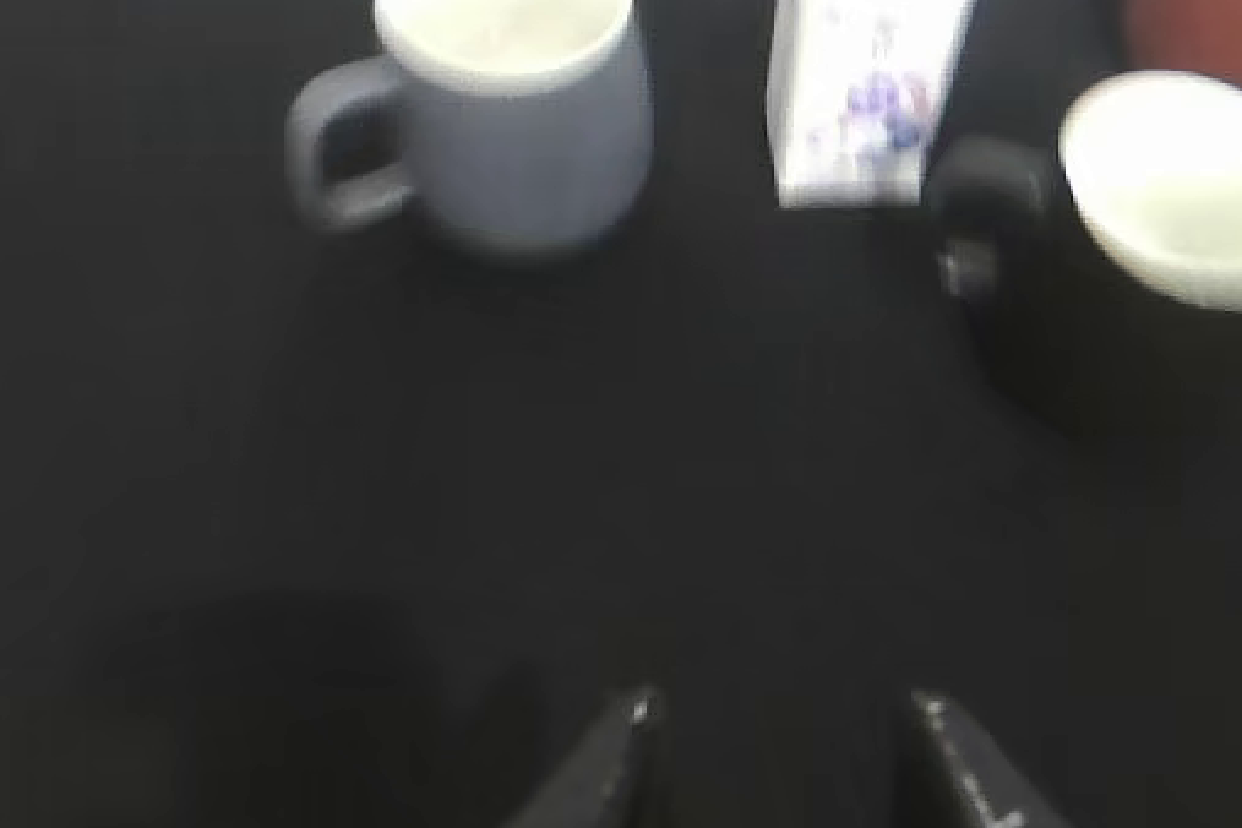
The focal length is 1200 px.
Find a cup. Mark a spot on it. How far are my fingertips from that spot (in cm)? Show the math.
Where the fingertips would meet: at (777, 776), depth ≈ 12.0 cm
Cup: at (1172, 233), depth ≈ 36.5 cm
Forward = object depth − fingertip depth = 36.5 − 12.0 = 24.5 cm
Right of the fingertips ≈ 12.3 cm
Down from the fingertips ≈ -10.0 cm
Total distance = √(forward² + right² + down²) = √(24.5² + 12.3² + (-10.0)²) = 29.2 cm
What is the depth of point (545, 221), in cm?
41.1
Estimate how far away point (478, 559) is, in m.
0.37
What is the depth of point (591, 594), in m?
0.37
